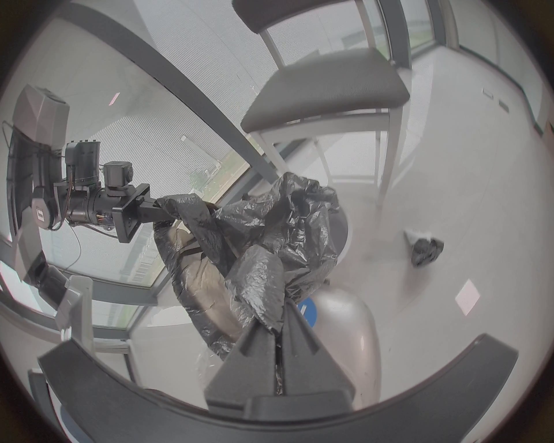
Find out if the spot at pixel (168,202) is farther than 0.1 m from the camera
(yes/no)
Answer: Yes
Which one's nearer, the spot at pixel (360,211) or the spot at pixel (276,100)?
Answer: spot at pixel (276,100)
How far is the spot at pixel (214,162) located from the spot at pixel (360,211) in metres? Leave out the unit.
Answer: 0.736
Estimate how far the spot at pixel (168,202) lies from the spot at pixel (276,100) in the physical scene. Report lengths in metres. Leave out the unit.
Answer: 0.300
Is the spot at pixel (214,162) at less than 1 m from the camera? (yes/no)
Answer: Yes
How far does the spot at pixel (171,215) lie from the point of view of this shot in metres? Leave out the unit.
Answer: 0.174
